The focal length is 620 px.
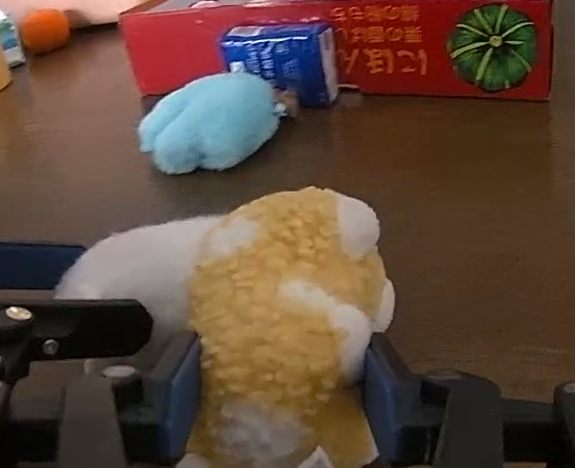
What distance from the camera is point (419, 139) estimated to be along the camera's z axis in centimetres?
34.8

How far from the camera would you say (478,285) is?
0.234 m

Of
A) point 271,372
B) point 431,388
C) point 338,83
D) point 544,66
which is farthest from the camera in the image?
point 338,83

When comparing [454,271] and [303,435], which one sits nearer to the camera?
[303,435]

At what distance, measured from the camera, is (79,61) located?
0.633m

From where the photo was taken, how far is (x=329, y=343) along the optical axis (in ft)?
0.426

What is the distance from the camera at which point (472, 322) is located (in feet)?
0.713

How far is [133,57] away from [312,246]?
1.211 feet

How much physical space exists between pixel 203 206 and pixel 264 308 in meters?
0.188

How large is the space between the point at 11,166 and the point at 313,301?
343 millimetres

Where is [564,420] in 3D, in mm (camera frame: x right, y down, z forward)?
(40, 27, 81)

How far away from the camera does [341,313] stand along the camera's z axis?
13.4 centimetres

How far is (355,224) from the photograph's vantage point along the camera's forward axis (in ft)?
0.511

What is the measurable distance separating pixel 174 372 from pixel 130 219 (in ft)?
0.720

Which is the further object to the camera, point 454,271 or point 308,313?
point 454,271

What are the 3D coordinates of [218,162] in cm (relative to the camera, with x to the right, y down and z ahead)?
(-3.8, -3.9, 34.0)

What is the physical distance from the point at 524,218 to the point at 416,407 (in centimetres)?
19.5

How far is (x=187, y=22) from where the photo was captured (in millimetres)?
428

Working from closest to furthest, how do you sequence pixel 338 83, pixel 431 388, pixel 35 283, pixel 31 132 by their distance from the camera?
pixel 431 388
pixel 35 283
pixel 338 83
pixel 31 132

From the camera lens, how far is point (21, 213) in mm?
343

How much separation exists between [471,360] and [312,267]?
3.47 inches

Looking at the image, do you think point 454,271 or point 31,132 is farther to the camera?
point 31,132

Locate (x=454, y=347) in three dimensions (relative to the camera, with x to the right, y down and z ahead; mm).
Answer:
(58, 40, 209)
